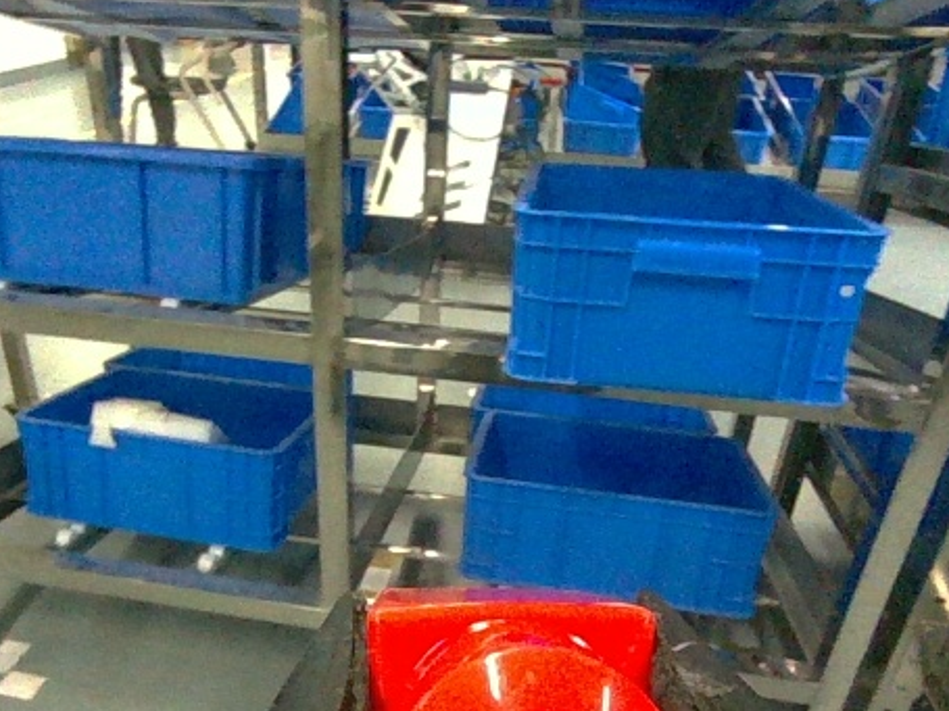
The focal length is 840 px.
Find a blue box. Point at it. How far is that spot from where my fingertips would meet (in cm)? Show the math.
Where the fingertips would meet: pixel (497, 629), depth ~ 10.1 cm
Blue box: pixel (658, 278), depth ~ 74.9 cm
Forward = object depth - fingertip depth = 74.9 - 10.1 = 64.8 cm
Right of the fingertips ~ 20.1 cm
Down from the fingertips ~ -16.7 cm
Distance = sqrt(forward**2 + right**2 + down**2) = sqrt(64.8**2 + 20.1**2 + (-16.7)**2) = 69.9 cm
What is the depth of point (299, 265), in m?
1.16
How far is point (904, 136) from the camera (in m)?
1.34
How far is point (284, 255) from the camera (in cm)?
109.7
